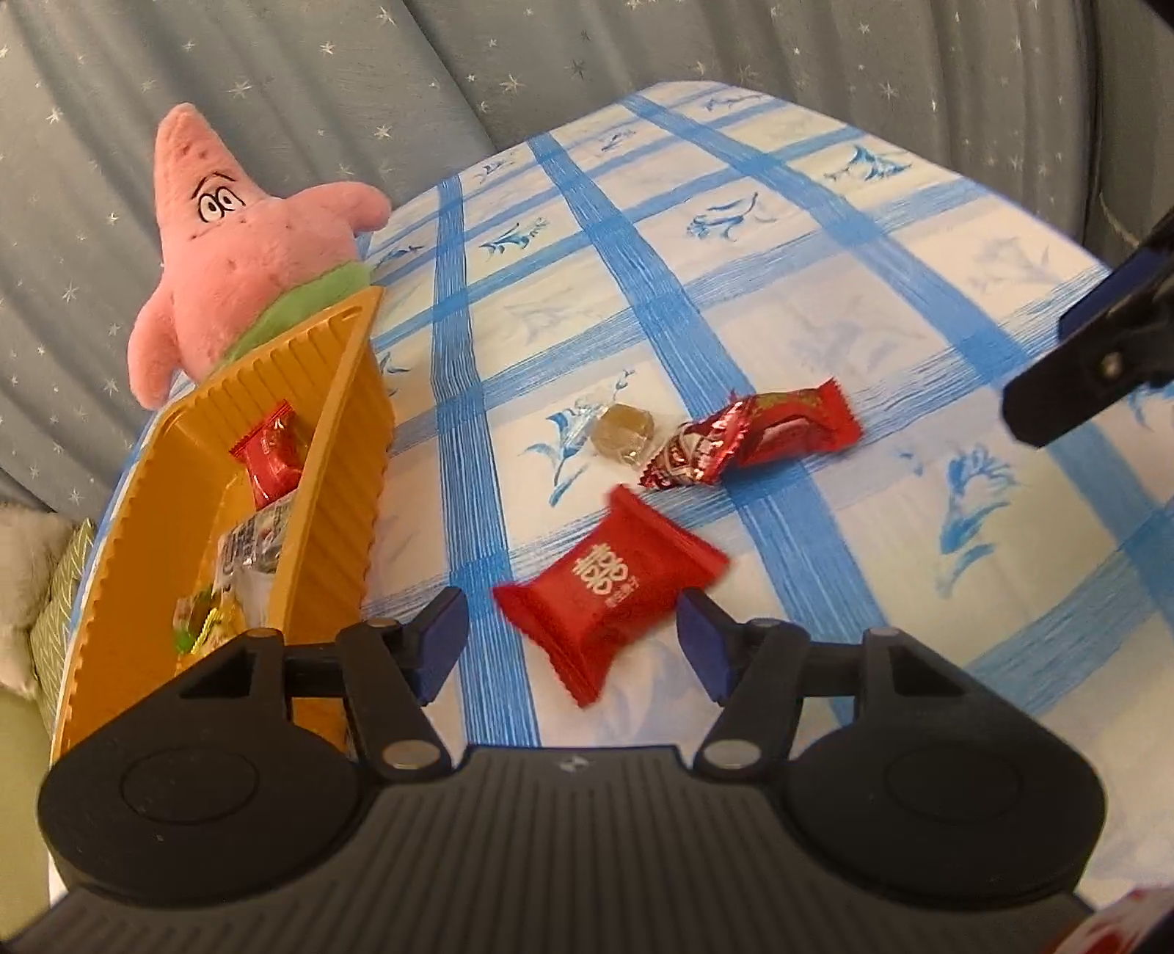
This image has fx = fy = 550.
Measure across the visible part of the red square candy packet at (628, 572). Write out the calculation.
True span: about 5.9 cm
Endpoints: (541, 647), (682, 528)
Span in pixels = sqrt((682 - 541)^2 + (647 - 528)^2) = 185 px
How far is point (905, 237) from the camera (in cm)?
22.9
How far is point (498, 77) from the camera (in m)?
0.566
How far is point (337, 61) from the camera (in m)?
0.440
